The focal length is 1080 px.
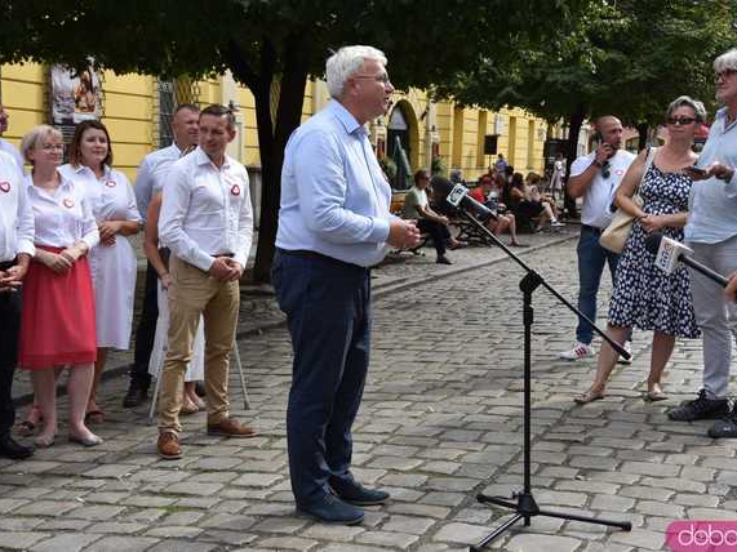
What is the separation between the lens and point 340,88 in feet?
14.5

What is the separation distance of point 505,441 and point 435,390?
1.49 meters

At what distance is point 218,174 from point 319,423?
77.5 inches

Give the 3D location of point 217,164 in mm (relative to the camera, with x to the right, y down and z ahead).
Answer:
(-832, -615, 5950)

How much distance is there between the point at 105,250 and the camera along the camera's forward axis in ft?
21.6

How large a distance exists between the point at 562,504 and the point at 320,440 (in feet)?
3.71

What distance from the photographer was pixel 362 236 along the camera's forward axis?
4.26 metres

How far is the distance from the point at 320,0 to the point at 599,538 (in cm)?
622

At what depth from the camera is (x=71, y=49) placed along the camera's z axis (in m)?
11.0

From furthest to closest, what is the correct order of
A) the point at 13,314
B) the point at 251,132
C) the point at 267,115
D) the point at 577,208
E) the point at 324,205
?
the point at 577,208, the point at 251,132, the point at 267,115, the point at 13,314, the point at 324,205

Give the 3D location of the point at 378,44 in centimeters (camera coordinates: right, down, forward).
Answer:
(9, -204, 951)

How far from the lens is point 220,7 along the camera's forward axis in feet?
30.7

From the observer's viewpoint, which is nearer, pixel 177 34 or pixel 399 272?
pixel 177 34

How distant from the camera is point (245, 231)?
20.1 feet

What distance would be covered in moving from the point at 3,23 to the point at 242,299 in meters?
3.69

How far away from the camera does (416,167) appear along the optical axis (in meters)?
35.4

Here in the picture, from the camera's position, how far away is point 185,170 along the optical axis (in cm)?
583

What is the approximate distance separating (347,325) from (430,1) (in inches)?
221

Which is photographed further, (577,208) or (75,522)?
(577,208)

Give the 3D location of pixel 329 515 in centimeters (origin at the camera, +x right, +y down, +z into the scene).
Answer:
(-16, 100, 451)

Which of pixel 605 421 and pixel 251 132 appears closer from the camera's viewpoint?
pixel 605 421

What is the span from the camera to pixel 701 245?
242 inches

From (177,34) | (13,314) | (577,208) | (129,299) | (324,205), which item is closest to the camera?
(324,205)
